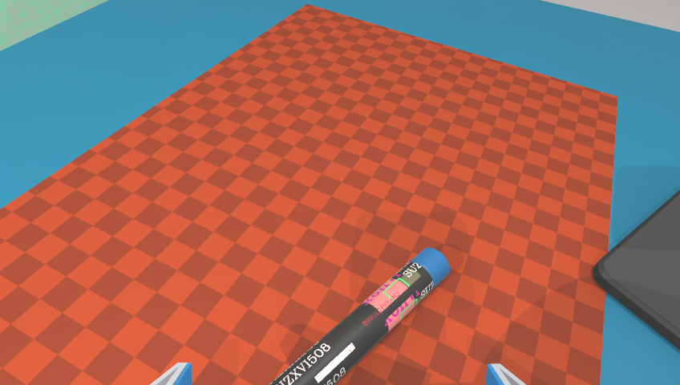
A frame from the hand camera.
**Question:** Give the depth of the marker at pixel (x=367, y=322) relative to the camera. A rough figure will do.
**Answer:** Close to 6 inches.

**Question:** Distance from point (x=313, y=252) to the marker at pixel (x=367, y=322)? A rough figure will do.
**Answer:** Approximately 2 inches.

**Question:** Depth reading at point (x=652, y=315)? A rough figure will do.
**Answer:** It's about 7 inches away.

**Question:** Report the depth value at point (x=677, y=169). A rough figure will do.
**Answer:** I'd say 11 inches.

